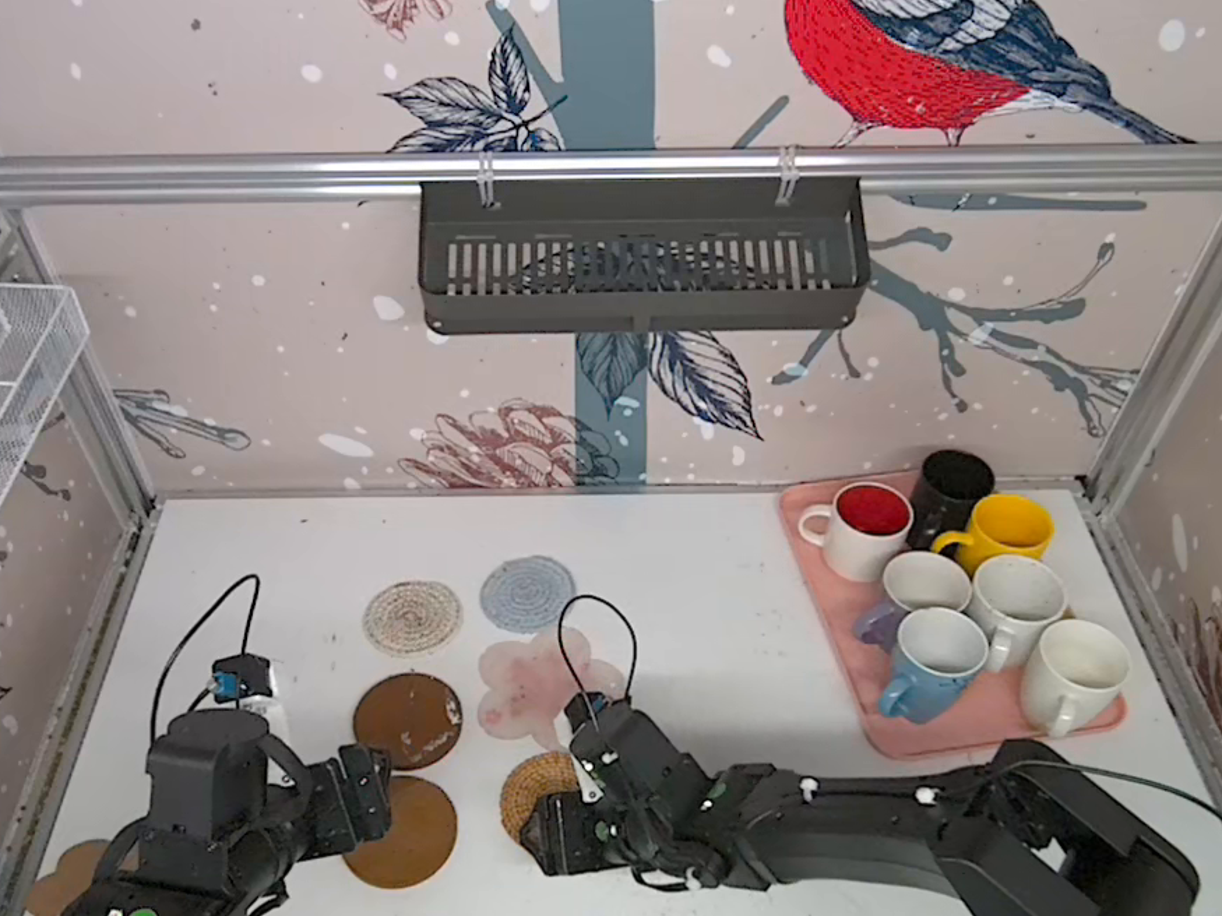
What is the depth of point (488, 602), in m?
1.122
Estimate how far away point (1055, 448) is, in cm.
122.0
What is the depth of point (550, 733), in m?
1.018
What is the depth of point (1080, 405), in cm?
119.2
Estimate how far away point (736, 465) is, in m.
1.255
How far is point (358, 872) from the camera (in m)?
0.924
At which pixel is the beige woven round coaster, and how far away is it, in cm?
(409, 615), 111.0 cm
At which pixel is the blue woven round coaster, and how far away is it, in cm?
(525, 592), 112.6 cm
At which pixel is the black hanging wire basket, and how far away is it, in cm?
(538, 256), 108.5 cm
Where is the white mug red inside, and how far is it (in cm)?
(865, 522), 111.4 cm
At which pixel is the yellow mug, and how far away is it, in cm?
(1004, 524), 108.9 cm
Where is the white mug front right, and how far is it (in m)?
(1074, 669), 0.963 m
